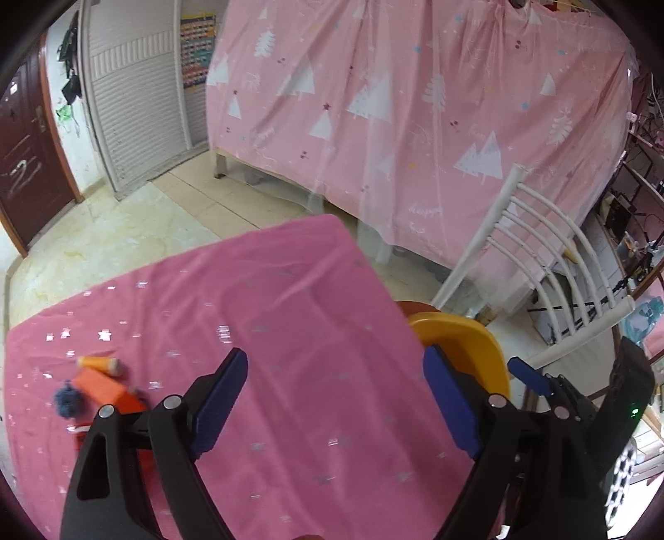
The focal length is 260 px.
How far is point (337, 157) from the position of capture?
1.04 meters

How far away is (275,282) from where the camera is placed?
0.810ft

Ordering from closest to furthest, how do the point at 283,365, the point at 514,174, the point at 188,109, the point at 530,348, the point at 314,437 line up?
the point at 314,437
the point at 283,365
the point at 514,174
the point at 530,348
the point at 188,109

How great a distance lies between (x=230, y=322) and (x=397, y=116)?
3.157 feet

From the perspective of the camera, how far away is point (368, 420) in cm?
18.1

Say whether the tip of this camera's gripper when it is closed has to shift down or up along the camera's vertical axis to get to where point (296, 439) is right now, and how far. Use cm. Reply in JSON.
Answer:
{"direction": "down", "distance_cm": 8.4}

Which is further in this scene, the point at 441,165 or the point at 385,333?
the point at 441,165

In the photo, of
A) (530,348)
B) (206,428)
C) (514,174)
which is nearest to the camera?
(206,428)

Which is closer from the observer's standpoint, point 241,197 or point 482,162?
point 482,162

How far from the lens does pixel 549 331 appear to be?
3.717 feet

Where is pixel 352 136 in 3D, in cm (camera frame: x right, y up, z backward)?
(8.1, 62.7, -96.2)

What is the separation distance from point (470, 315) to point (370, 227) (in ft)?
2.13

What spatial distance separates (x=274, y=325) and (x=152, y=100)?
2.08 metres

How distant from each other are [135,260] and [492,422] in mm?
1589

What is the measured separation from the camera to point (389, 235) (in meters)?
1.05

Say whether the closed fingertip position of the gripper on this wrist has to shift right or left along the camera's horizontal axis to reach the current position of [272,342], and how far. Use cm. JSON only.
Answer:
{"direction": "left", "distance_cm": 5.2}

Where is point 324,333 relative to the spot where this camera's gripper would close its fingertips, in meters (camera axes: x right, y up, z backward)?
(-0.008, -0.010, -0.092)

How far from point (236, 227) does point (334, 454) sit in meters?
1.36

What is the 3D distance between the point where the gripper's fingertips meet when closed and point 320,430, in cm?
9.0

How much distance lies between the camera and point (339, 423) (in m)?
0.18

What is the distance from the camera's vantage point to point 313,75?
33.82 inches

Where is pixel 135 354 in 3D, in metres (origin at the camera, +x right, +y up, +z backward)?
(-0.187, -0.067, -0.180)

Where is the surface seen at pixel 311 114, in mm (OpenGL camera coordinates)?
(-104, 773, -984)

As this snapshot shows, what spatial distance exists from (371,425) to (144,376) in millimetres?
202

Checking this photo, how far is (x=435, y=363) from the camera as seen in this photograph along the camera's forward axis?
0.333ft

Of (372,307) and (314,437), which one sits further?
(372,307)

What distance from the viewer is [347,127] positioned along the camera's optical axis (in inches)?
37.51
